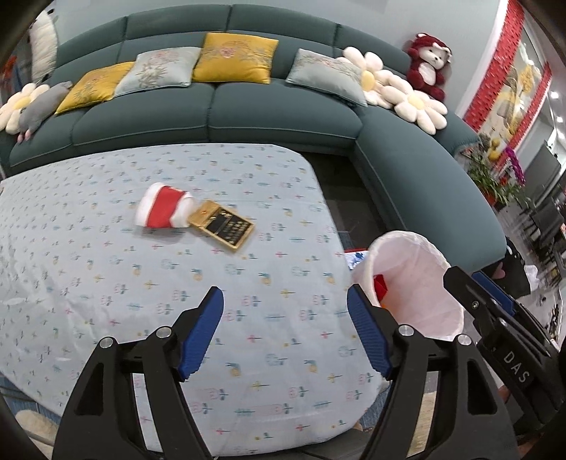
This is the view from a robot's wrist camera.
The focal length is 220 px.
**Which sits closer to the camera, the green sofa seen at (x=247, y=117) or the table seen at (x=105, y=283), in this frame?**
The table.

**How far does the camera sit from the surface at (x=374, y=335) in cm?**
7.8 cm.

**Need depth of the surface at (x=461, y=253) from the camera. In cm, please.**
52.3 cm.

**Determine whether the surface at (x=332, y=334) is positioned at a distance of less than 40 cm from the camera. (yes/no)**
Yes.

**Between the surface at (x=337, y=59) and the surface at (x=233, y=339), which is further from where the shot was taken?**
The surface at (x=337, y=59).

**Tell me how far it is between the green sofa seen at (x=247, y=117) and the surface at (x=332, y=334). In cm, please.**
80.4 cm.

